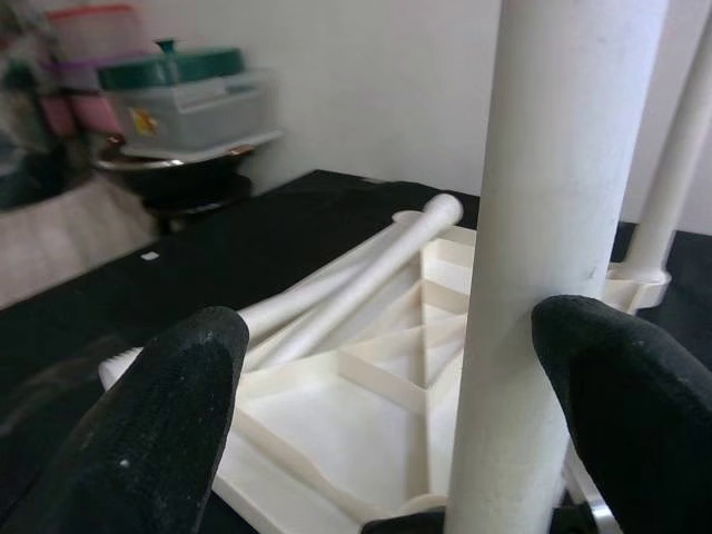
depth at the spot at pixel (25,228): 38.2 in
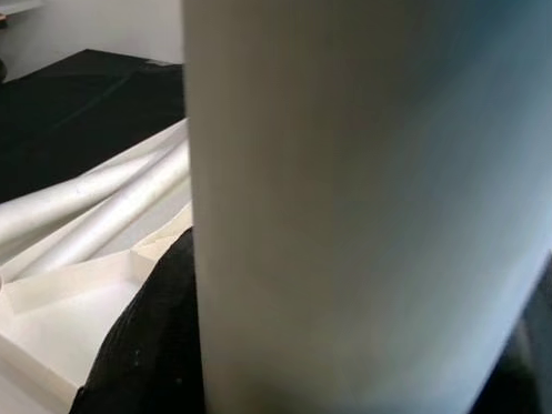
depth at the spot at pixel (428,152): 1.9 in
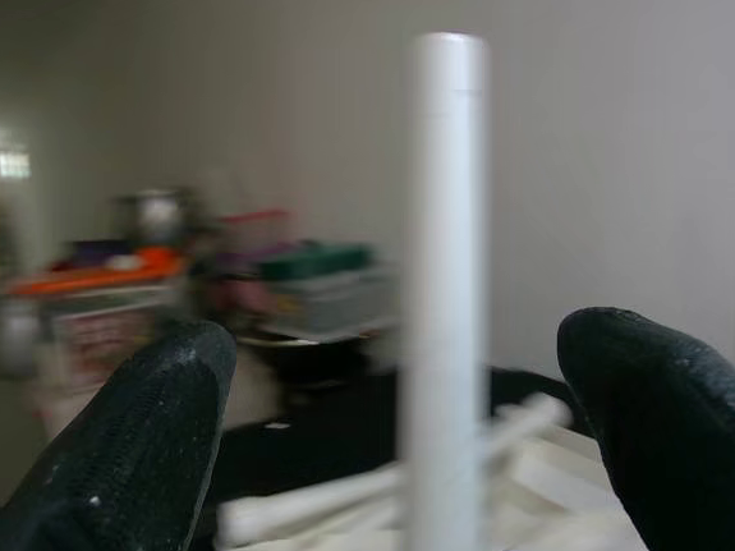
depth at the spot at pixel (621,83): 32.8 in
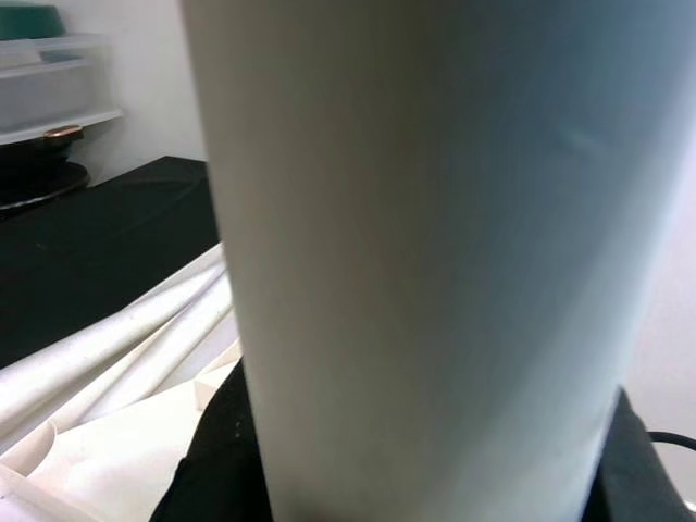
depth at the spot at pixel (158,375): 14.8 in
